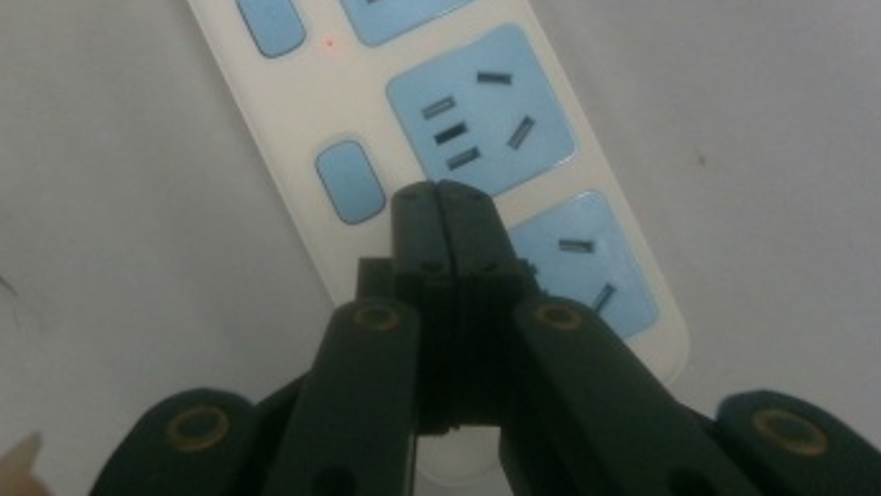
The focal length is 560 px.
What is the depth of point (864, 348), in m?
0.159
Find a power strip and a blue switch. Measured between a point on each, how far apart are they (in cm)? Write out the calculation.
Power strip: pixel (379, 42), depth ≈ 12.6 cm
Blue switch: pixel (269, 14), depth ≈ 12.6 cm
Gap across the image ≈ 2.6 cm
Depth gap = 12.6 − 12.6 = 0.0 cm
Total distance = √(gap across the image² + depth gap²) = √(2.6² + 0.0²) = 2.6 cm
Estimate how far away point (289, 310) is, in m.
0.156
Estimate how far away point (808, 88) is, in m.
0.157
